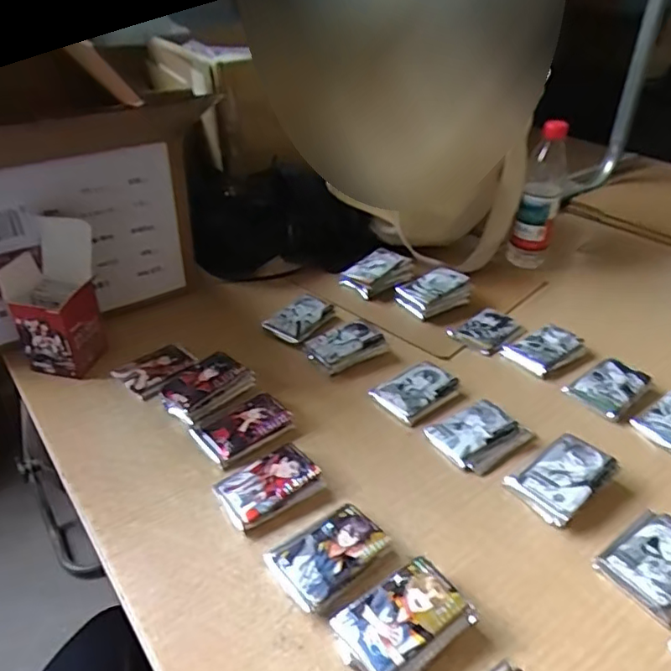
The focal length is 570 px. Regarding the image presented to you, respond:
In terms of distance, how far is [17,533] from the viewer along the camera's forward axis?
1.11 meters

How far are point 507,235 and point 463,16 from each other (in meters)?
0.34

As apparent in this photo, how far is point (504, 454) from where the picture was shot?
566mm

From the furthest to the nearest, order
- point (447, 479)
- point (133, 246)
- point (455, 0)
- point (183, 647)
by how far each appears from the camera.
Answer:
point (455, 0), point (133, 246), point (447, 479), point (183, 647)

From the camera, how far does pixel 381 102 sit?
801 mm

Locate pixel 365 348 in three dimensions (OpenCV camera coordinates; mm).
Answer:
(35, 15, 658)

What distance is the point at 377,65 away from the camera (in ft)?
2.49

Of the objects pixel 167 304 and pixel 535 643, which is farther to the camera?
pixel 167 304

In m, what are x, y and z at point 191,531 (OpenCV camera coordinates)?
(-0.124, 0.168, 0.486)

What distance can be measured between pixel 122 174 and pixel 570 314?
600 millimetres

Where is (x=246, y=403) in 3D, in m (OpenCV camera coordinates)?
(-0.092, 0.070, 0.580)

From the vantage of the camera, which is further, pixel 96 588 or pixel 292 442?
pixel 96 588

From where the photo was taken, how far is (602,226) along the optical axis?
980mm

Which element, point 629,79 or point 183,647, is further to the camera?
point 629,79

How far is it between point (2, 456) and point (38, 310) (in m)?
0.76

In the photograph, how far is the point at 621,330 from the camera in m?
0.77

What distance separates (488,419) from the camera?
58.2 centimetres

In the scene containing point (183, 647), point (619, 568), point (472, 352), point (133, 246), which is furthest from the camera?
point (472, 352)

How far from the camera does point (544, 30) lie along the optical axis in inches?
36.48

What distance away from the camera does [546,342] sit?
0.69m

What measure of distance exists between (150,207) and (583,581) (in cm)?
53.7

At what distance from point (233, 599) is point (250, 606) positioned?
15 millimetres

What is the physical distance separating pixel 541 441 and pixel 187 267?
1.471 ft
